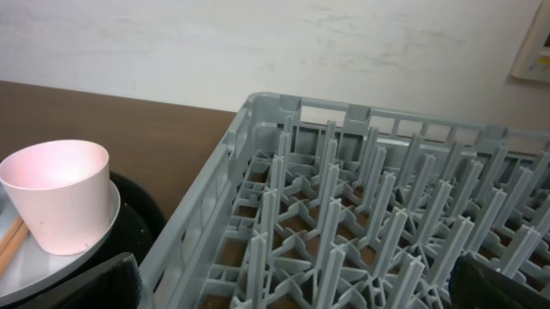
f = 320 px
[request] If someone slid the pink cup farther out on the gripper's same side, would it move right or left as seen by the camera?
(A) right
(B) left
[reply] B
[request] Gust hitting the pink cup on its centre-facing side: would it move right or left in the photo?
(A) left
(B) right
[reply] A
